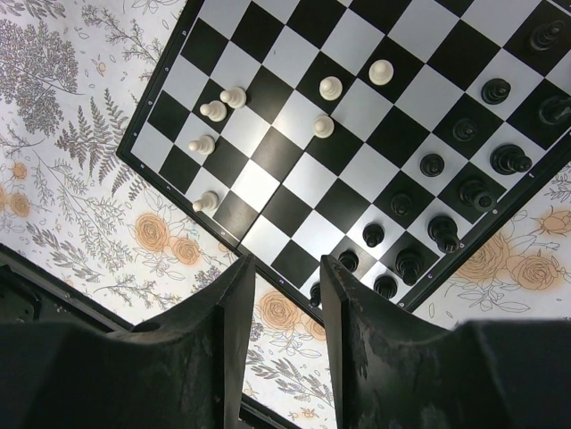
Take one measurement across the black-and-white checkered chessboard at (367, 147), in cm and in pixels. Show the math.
True size ≈ 33.2 cm
Endpoints: (121, 147), (552, 147)
Size in pixels = 552 - 121 = 431 px
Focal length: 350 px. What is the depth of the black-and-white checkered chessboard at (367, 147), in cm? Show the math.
Depth = focal length × true size / size in pixels = 350 × 33.2 / 431 = 27.0 cm
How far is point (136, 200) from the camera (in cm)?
34.2
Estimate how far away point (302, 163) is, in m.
0.27
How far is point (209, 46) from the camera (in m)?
0.27
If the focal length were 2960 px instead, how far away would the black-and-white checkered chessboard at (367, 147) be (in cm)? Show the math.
Depth = focal length × true size / size in pixels = 2960 × 33.2 / 431 = 228.0 cm
